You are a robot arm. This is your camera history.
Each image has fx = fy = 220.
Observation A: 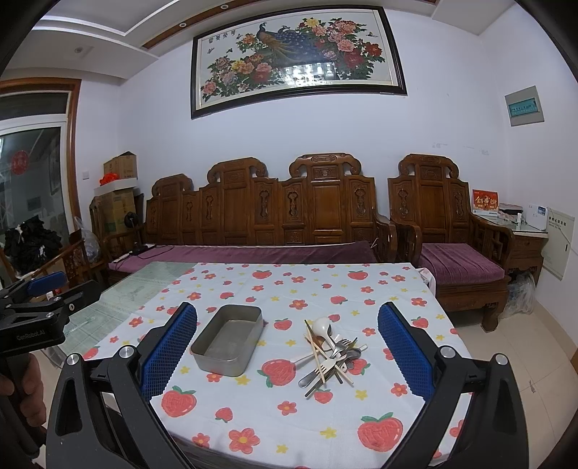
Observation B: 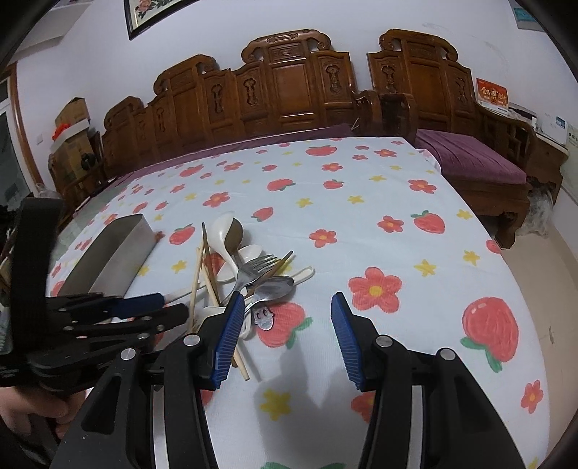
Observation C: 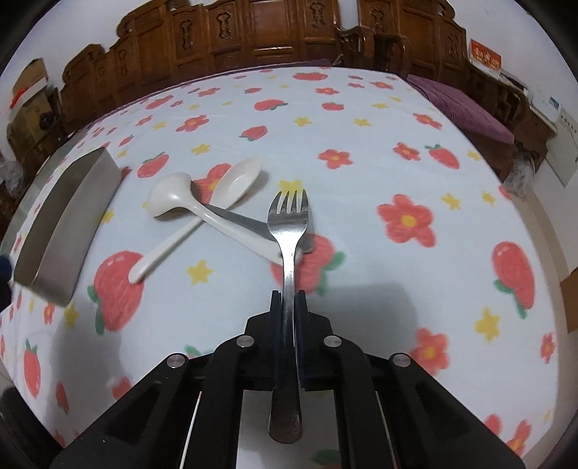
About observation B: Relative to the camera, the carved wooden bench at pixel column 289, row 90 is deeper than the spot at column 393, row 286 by 83 cm.
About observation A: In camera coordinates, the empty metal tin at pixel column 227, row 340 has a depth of 52 cm.
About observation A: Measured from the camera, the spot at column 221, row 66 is 144 cm away.
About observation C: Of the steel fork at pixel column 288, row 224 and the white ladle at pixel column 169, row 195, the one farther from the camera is the white ladle.
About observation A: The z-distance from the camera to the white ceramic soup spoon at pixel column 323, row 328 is 50 cm.
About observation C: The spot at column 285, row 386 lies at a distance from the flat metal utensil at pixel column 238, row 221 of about 13 cm.
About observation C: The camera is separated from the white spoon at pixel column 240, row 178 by 19 cm.
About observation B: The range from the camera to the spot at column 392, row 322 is 18 cm.
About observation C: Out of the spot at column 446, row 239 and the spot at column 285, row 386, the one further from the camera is the spot at column 446, row 239.
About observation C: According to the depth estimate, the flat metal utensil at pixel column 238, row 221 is 17 cm from the camera.
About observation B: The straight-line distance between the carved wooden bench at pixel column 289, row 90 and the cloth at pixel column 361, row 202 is 108 cm.
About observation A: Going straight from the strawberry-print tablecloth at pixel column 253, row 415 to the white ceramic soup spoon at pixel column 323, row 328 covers 26 cm.
